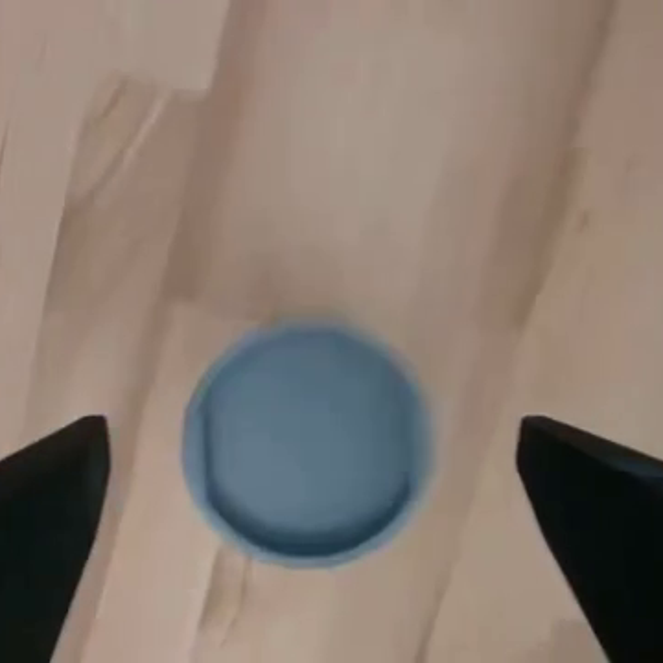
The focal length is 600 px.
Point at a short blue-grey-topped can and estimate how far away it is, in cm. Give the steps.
Pixel: (304, 459)
Endpoints: (185, 443), (430, 443)
Size in the image = 430 - 185 = 245 px
Real size ≈ 6.3 cm
Depth = focal length * real size / size in the image = 600 * 6.3 / 245 = 15.4 cm
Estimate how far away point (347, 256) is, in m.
0.231
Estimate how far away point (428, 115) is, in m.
0.224
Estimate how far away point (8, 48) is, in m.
0.232
